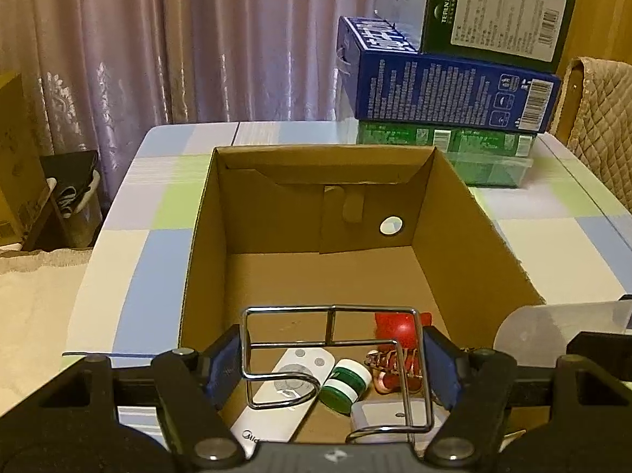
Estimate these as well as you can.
breadth of the small green-capped jar	3.1 centimeters
direct distance the white remote at (275, 411)–the padded chair at (621, 130)	89.0 centimeters
estimated depth of the small green-capped jar	29.4 centimeters
